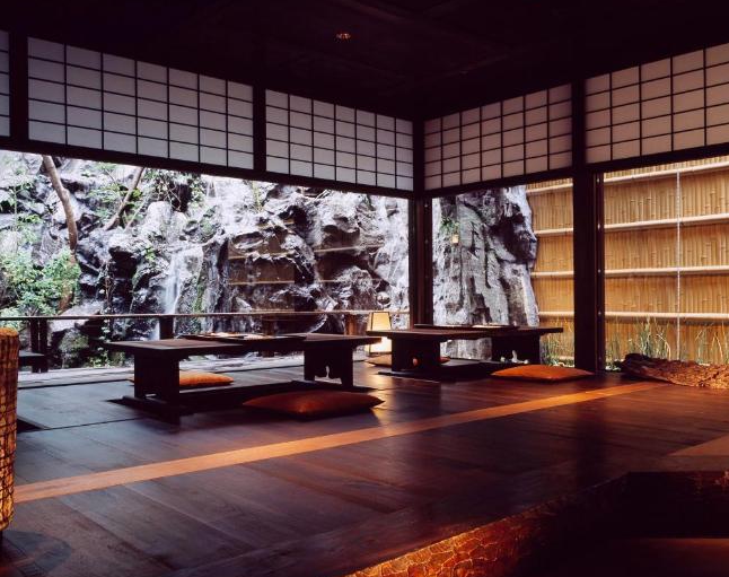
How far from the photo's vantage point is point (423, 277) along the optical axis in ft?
25.2

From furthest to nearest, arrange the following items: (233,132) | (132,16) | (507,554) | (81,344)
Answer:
(81,344) > (233,132) > (132,16) > (507,554)

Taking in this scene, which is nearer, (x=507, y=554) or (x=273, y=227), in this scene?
(x=507, y=554)

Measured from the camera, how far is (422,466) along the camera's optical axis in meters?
2.80

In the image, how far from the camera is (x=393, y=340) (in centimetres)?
616

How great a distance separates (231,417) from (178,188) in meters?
9.14

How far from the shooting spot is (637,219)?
7.26m

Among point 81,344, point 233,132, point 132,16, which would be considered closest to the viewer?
point 132,16

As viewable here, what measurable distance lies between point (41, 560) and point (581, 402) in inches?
130

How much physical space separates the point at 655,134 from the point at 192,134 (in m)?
3.98

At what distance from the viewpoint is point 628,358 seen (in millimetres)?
5498

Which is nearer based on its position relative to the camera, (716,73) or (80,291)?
(716,73)

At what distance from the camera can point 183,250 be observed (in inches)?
474

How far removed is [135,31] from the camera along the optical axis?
17.3 ft

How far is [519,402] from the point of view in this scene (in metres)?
4.41

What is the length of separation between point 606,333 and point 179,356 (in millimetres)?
4988

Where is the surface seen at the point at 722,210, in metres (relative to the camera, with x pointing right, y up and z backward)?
(3.49, 0.76, -6.43)

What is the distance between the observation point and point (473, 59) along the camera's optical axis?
5791 mm

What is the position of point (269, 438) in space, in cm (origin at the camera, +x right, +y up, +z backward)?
(-47, -74, -346)

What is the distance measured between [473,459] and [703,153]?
3.67m

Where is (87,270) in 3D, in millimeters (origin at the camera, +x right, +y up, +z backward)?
(-4546, 304, -11755)

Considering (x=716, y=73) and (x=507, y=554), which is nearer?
(x=507, y=554)

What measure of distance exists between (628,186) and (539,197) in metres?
1.16
